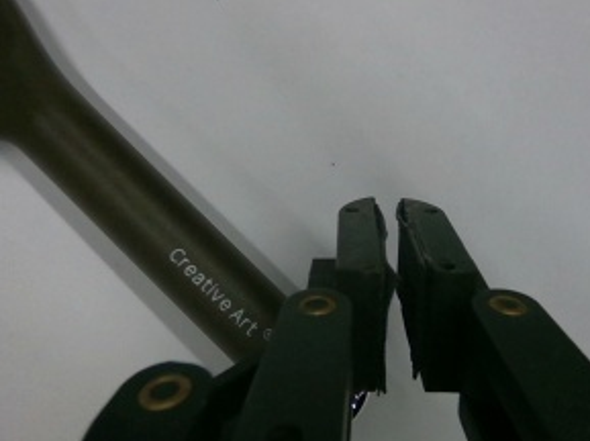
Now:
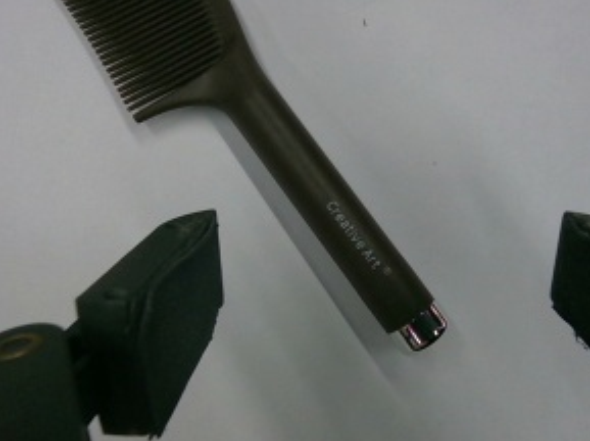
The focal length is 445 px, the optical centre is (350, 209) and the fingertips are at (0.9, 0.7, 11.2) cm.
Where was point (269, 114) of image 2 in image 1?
[70, 133]
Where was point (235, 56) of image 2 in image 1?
[16, 58]
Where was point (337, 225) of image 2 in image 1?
[189, 281]
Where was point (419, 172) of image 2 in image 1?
[313, 180]
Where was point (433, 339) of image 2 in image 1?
[360, 405]
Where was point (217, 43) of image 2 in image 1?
out of view
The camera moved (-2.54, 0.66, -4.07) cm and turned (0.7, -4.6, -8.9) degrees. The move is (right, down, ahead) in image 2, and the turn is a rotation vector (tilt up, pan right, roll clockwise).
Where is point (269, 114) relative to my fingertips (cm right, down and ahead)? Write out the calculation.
Same point in image 1: (70, 133)
Lens distortion: small
Corrected for the turn = (70, 133) rotated by (-0.7, 4.6, 8.9) degrees = (132, 104)
Parallax in x = 132 − 269 = -137 px
Pixels from centre = 132 − 350 = -218 px
Depth = (focal length × move right − pixels from centre × move ahead) / parallax = (445 × (-2.54) − (-218) × (-4.07)) / (-137) = (-1130.3 − 887.26) / (-137) = -2017.56 / (-137) = 14.7 cm
Right of the camera = (x − centre x) × depth / focal length = (269 − 350) × 14.7 / 445 = -2.7 cm
Down from the camera = (y − centre y) × depth / focal length = (114 − 209) × 14.7 / 445 = -3.1 cm
From the fingertips = (right, down, depth) − fingertips = (-2.7, -3.1, 14.7) − (0.9, 0.7, 11.2) = (-3.6, -3.8, 3.5) cm
Between the fingers? no
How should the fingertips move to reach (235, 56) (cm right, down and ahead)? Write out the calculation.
Same point in image 1: (16, 58)
Lens distortion: small
Corrected for the turn = (16, 58) rotated by (-0.7, 4.6, 8.9) degrees = (95, 27)
Parallax in x = 95 − 235 = -140 px
Pixels from centre = 95 − 350 = -255 px
Depth = (focal length × move right − pixels from centre × move ahead) / parallax = (445 × (-2.54) − (-255) × (-4.07)) / (-140) = (-1130.3 − 1037.85) / (-140) = -2168.15 / (-140) = 15.5 cm
Right of the camera = (x − centre x) × depth / focal length = (235 − 350) × 15.5 / 445 = -4.0 cm
Down from the camera = (y − centre y) × depth / focal length = (56 − 209) × 15.5 / 445 = -5.3 cm
From the fingertips = (right, down, depth) − fingertips = (-4.0, -5.3, 15.5) − (0.9, 0.7, 11.2) = (-4.9, -6.0, 4.3) cm
Between the fingers? no
